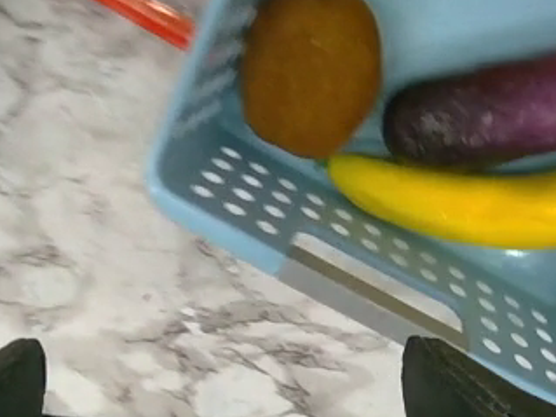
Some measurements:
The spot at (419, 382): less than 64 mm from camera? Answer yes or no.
no

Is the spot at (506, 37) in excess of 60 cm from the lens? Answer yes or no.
no

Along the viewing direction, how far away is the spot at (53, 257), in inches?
14.9 in

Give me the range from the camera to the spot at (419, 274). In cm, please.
30.2 cm

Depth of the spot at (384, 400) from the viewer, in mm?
376 mm

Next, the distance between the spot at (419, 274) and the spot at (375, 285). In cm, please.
3.2 cm

